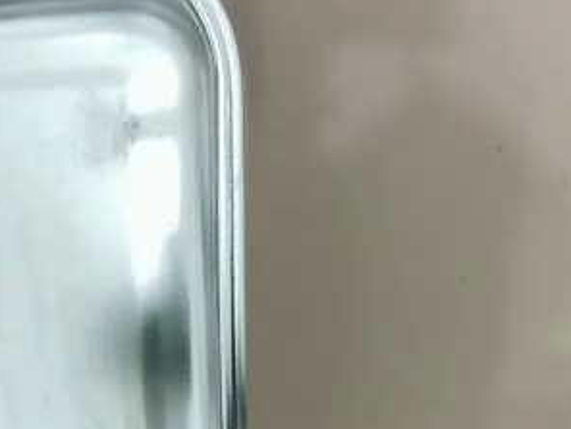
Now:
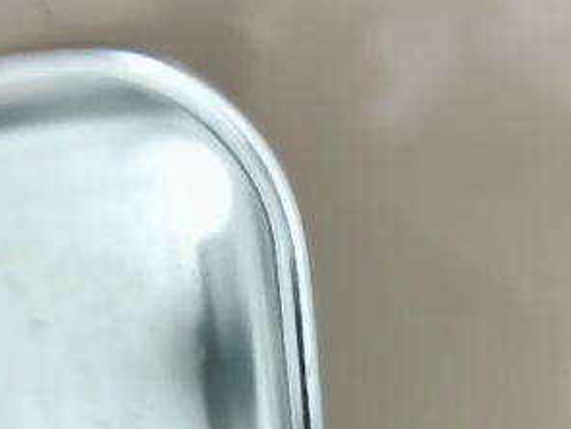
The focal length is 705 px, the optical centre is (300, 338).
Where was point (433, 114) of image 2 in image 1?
[449, 103]
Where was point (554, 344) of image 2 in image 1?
[558, 345]
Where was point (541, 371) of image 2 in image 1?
[543, 372]
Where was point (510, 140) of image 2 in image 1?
[524, 134]
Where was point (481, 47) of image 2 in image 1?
[500, 39]
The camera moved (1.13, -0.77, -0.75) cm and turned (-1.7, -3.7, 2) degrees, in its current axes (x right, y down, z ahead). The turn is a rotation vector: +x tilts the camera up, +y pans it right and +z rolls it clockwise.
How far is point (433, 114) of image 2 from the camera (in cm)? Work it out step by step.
Match in image 1: (449, 103)
Lens distortion: too large to triangulate
Depth by eye: about 15.8 cm
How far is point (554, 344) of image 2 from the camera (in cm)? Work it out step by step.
Match in image 1: (558, 345)
Lens distortion: too large to triangulate
Depth by eye: about 18.1 cm
